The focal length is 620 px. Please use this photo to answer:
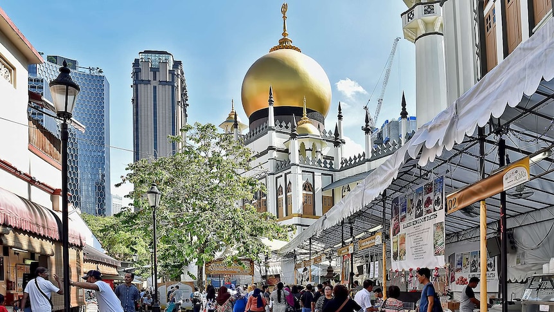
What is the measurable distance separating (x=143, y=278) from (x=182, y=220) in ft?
106

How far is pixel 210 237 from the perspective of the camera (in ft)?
86.9

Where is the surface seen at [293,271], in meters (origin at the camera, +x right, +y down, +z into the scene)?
(0.96, 6.75, 35.94)

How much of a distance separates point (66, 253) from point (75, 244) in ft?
24.6

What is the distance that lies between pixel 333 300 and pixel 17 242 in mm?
6884

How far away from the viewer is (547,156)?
755cm

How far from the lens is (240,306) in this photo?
15711mm

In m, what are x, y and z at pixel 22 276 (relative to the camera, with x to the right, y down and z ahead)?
(-5.92, 2.79, 14.32)

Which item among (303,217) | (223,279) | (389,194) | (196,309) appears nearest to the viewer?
(389,194)

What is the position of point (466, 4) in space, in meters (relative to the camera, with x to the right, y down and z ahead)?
(8.02, -6.40, 26.00)

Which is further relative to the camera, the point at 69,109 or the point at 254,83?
the point at 254,83

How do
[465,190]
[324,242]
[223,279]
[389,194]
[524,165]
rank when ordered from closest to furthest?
[524,165], [465,190], [389,194], [324,242], [223,279]

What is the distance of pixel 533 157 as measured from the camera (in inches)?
294

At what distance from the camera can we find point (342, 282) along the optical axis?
63.3 ft

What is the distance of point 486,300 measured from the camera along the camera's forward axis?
27.6 ft

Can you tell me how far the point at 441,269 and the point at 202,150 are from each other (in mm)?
13149

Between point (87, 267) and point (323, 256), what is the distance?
29.4ft

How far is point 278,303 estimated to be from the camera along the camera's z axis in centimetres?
1727

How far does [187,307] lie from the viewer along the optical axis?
875 inches

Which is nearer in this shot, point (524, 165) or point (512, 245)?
point (524, 165)

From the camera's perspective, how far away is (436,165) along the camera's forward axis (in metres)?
11.4

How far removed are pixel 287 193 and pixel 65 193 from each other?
170 ft
